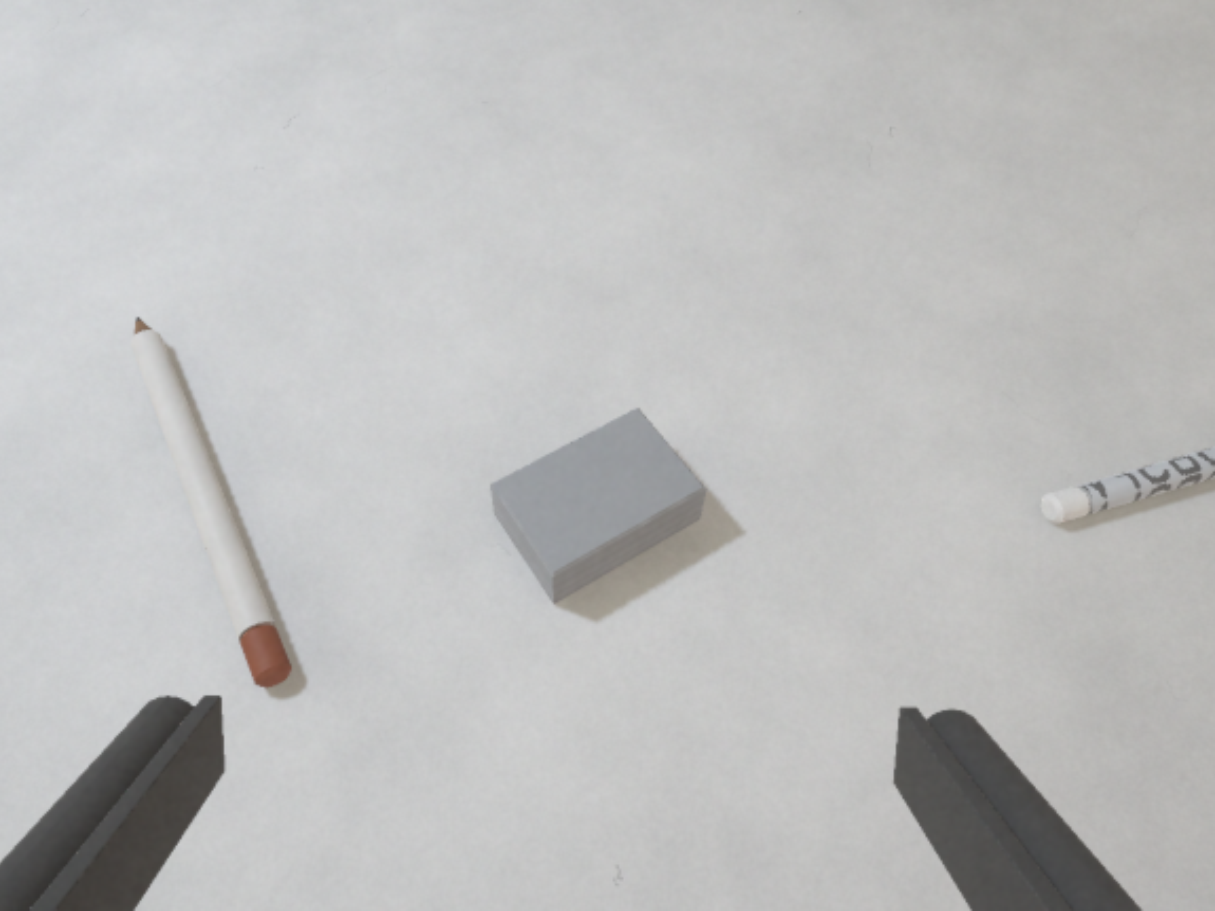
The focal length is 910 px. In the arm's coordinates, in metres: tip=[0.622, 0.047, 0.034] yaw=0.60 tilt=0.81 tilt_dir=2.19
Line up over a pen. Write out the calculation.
Pen: at (212, 512)
Going straight down, the gripper lands at: (566, 877)
Offset right in the picture ≈ -0.085 m
Offset up in the picture ≈ 0.075 m
Picture right, in the arm's axes = (cos(yaw), sin(yaw)) = (cos(0.60), sin(0.60)) = (0.825, 0.565)
Picture up, in the arm's axes = (-sin(yaw), cos(yaw)) = (-0.565, 0.825)
Move = offset right × picture right + offset up × picture up = -0.085 × (0.825, 0.565) + 0.075 × (-0.565, 0.825) = (-0.113, 0.014) m
Target = tip + move = (0.622, 0.047) + (-0.113, 0.014) = (0.509, 0.061) m
Length of the move = √((-0.113)² + 0.014²) = 0.114 m
Lined up before moving (within 0.02 m)? 0.114 ≥ 0.02, so no
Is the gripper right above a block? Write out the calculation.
Block: at (596, 504)
Going straight down, the gripper lands at: (566, 877)
Offset right in the picture ≈ 0.006 m
Offset up in the picture ≈ 0.074 m
Picture right, in the arm's axes = (cos(yaw), sin(yaw)) = (cos(0.60), sin(0.60)) = (0.825, 0.565)
Picture up, in the arm's axes = (-sin(yaw), cos(yaw)) = (-0.565, 0.825)
Move = offset right × picture right + offset up × picture up = 0.006 × (0.825, 0.565) + 0.074 × (-0.565, 0.825) = (-0.037, 0.064) m
Target = tip + move = (0.622, 0.047) + (-0.037, 0.064) = (0.585, 0.111) m
Length of the move = √((-0.037)² + 0.064²) = 0.074 m
Lined up (within 0.02 m)? 0.074 ≥ 0.02, so no
